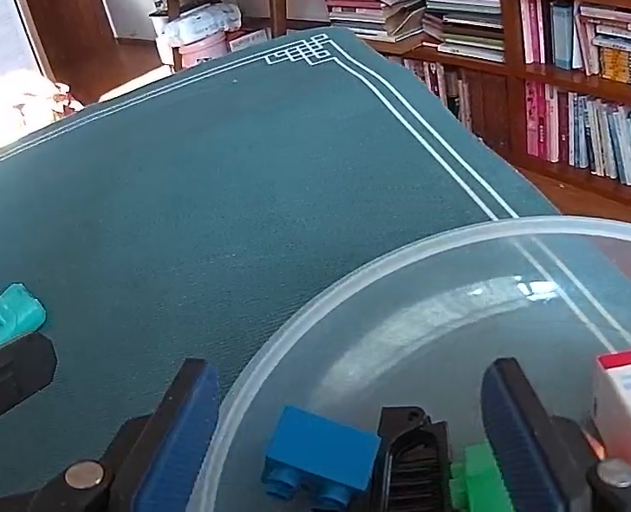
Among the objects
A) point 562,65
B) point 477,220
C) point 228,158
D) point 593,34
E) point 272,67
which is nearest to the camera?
point 477,220

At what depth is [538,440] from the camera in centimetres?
8.2

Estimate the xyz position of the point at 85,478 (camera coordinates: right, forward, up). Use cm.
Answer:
(-3.8, 7.6, -3.7)

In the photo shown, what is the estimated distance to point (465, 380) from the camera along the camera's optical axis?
19.5 centimetres

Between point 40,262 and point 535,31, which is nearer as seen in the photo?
point 40,262

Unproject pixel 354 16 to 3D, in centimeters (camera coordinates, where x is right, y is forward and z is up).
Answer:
(12.7, 172.5, 83.5)

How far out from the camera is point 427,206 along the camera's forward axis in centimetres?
28.6

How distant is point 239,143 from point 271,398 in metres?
0.257

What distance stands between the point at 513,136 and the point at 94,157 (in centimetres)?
136.7

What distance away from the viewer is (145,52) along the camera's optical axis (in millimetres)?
3938

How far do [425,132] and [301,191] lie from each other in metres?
0.096

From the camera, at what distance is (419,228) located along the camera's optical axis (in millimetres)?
275

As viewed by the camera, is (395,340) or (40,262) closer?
(395,340)

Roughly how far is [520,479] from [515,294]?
129 millimetres

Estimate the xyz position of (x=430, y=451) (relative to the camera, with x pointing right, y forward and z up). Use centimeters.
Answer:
(3.7, 16.4, -6.4)

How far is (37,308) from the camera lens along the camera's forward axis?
0.278 metres

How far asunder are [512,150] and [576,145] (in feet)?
0.735

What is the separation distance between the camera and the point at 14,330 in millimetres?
268

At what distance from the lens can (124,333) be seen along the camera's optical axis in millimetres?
263

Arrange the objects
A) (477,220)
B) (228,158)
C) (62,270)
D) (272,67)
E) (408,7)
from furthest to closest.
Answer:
(408,7)
(272,67)
(228,158)
(62,270)
(477,220)

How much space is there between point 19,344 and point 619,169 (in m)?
1.506

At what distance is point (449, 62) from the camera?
153.0 centimetres

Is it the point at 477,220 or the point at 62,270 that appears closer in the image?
the point at 477,220
